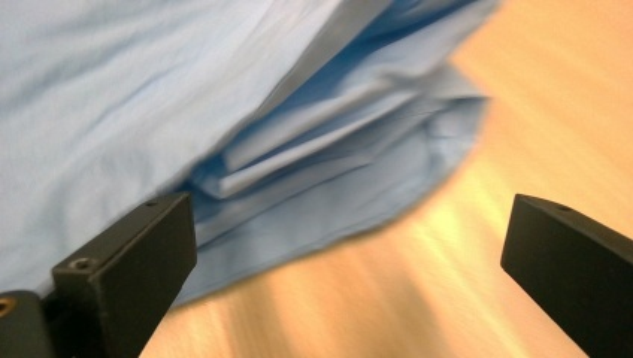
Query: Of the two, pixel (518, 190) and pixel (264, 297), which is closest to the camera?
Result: pixel (264, 297)
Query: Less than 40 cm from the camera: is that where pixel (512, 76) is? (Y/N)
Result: Y
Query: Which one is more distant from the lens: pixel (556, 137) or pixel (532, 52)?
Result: pixel (532, 52)
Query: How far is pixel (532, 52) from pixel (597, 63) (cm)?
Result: 3.6
